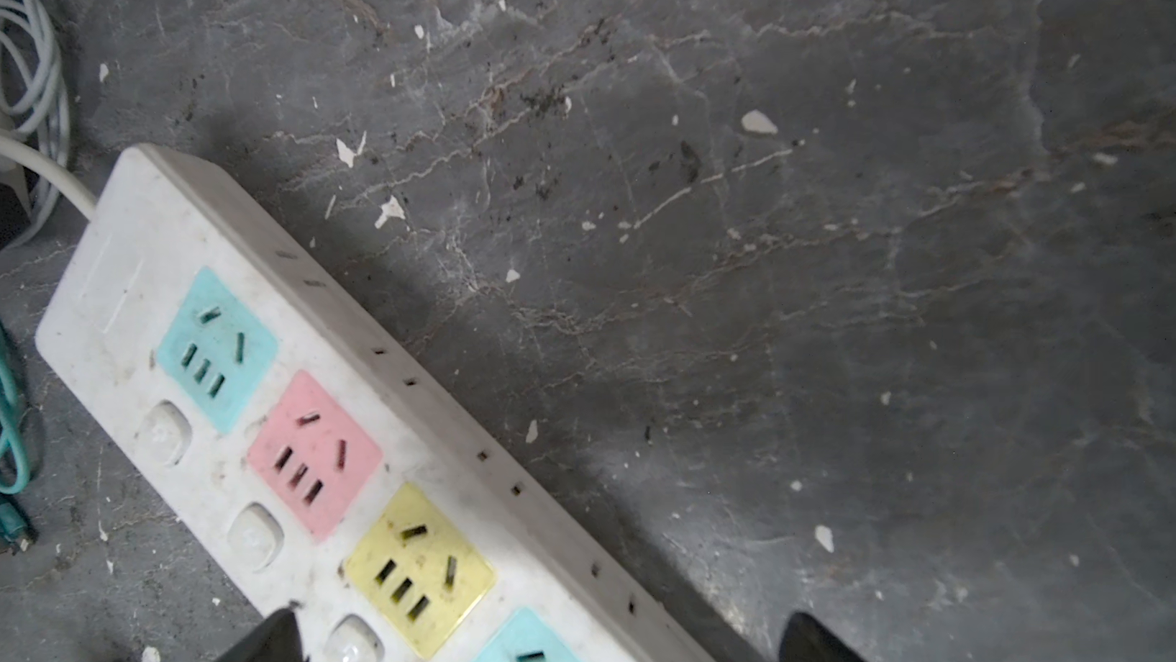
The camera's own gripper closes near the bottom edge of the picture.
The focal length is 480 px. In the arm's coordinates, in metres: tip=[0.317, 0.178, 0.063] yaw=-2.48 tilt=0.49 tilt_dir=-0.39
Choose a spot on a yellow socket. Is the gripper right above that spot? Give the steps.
Yellow socket: at (416, 570)
Going straight down, the gripper lands at: (578, 570)
Gap right in the picture ≈ -0.042 m
Gap up in the picture ≈ -0.004 m
Picture right, in the arm's axes = (cos(yaw), sin(yaw)) = (cos(-2.48), sin(-2.48)) = (-0.789, -0.614)
Picture up, in the arm's axes = (-sin(yaw), cos(yaw)) = (0.614, -0.789)
Move = gap right * picture right + gap up * picture up = -0.042 * (-0.789, -0.614) + (-0.004) * (0.614, -0.789) = (0.031, 0.029) m
Goal = tip + move = (0.317, 0.178) + (0.031, 0.029) = (0.348, 0.207) m
Distance to move = sqrt(0.031^2 + 0.029^2) = 0.042 m
Lined up (within 0.02 m)? 0.042 >= 0.02, so no
